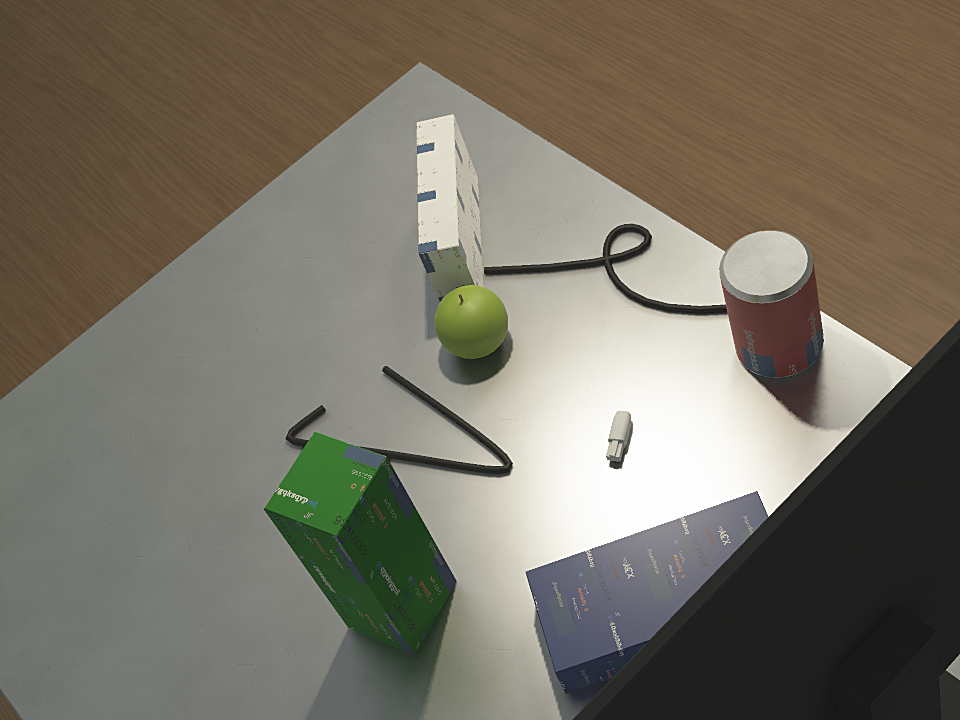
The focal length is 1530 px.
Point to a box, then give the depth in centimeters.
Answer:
(362, 541), 109.6 centimeters

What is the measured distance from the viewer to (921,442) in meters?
0.742

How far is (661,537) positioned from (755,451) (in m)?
0.125

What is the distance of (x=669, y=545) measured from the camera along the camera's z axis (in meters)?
1.166

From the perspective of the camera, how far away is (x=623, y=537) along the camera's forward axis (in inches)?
46.51

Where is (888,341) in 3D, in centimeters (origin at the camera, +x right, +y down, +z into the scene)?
(54.5, -2.5, 203.8)

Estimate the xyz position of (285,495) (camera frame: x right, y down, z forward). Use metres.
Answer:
(-0.139, 0.097, 1.096)

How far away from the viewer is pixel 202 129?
104.91 inches

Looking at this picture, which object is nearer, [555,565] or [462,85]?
[555,565]

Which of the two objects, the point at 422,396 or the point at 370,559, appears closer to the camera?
the point at 370,559

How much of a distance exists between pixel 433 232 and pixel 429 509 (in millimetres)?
247

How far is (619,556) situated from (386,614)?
18.3cm

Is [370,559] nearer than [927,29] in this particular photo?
Yes

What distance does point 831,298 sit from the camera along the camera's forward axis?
210.3 centimetres

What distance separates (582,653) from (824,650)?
36.0cm

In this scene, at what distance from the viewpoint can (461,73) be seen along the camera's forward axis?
257.7 cm

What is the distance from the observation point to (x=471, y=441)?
1.319m

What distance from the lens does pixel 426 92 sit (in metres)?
1.602
